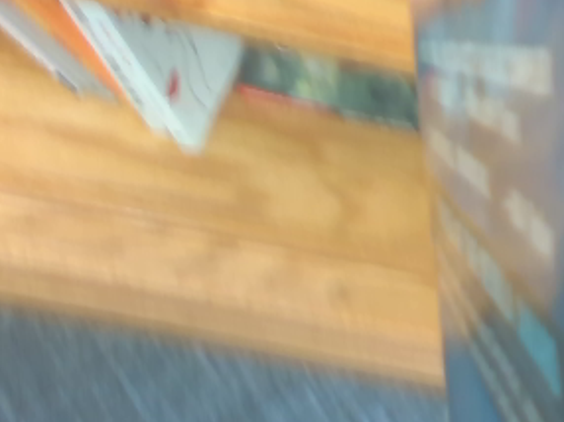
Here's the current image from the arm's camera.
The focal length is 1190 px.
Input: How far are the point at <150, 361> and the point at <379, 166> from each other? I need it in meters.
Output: Roughly 0.268 m.
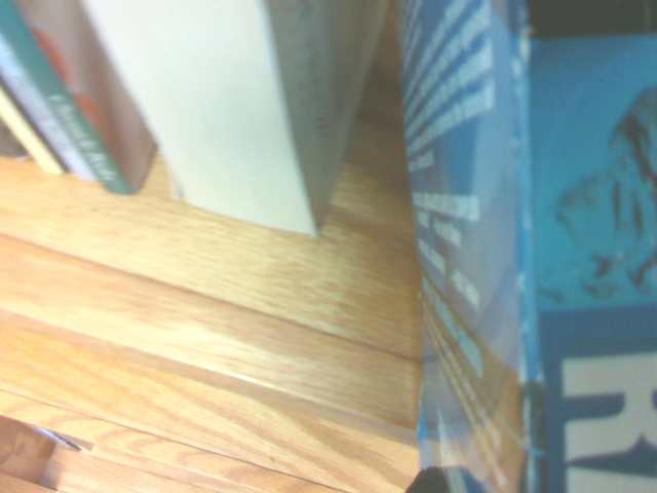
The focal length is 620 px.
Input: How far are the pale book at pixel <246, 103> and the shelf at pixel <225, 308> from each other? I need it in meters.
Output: Roughly 0.059 m.
